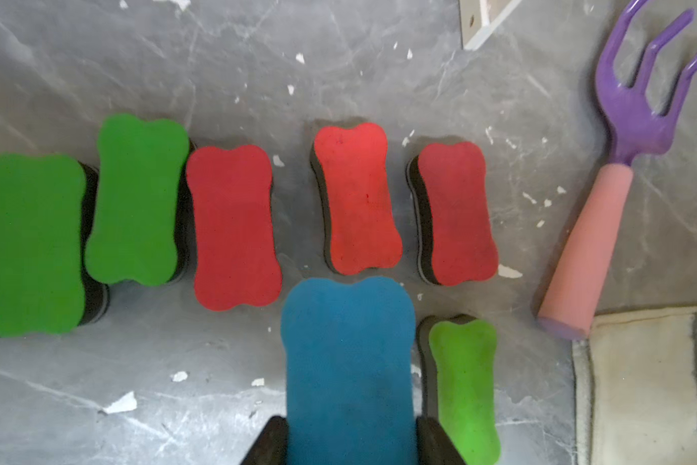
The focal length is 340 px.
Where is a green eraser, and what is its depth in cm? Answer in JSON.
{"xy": [144, 149], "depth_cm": 15.5}
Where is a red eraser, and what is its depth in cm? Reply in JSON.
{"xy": [228, 176], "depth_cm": 15.9}
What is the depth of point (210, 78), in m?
0.180
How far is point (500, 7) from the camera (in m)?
0.179
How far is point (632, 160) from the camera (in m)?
0.212
